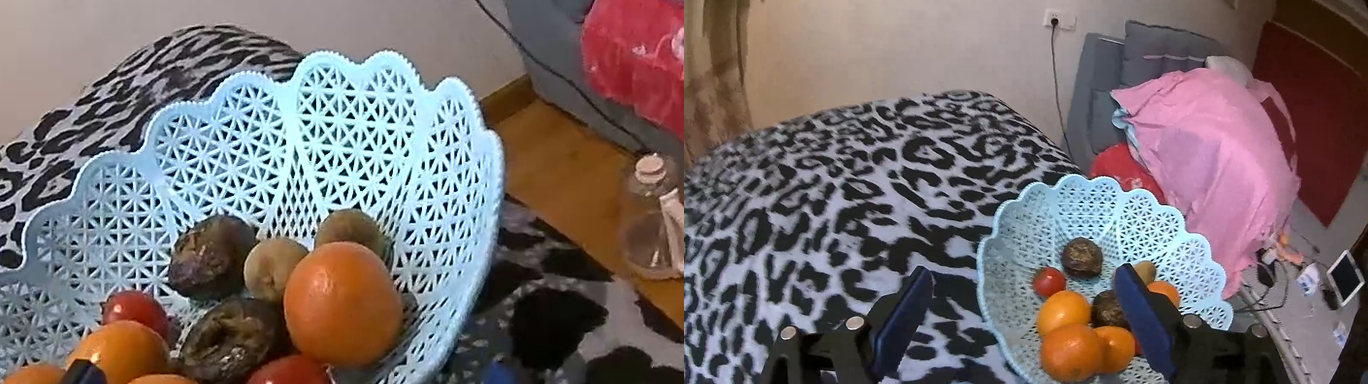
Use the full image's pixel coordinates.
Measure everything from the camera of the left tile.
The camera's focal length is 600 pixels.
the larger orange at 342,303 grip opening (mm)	36
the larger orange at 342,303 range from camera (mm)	170
